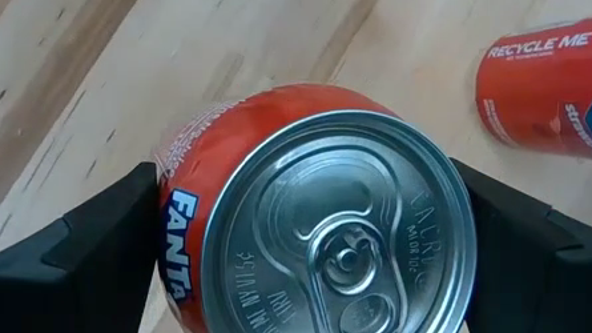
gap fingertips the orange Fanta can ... 2.8cm
